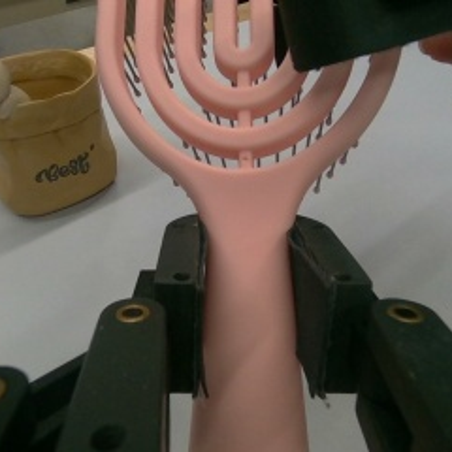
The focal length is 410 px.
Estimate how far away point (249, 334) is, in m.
0.080
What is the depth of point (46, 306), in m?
0.220
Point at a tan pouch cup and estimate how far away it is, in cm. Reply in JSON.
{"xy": [48, 145], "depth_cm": 23.1}
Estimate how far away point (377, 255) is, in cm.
23.9
